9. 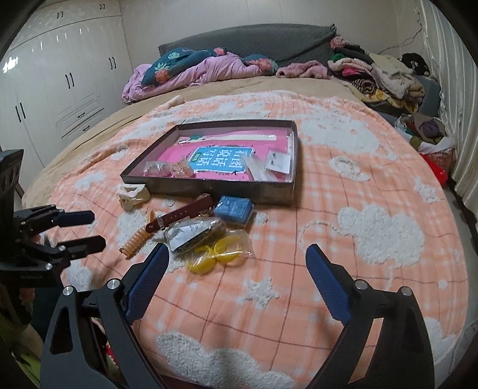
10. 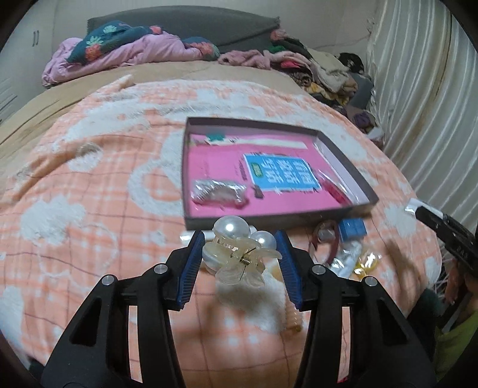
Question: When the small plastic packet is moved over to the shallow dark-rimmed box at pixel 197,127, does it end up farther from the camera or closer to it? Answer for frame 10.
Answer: farther

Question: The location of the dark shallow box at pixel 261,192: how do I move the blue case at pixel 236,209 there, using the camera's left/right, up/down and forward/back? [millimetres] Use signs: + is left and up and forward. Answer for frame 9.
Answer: -32, 21, 9

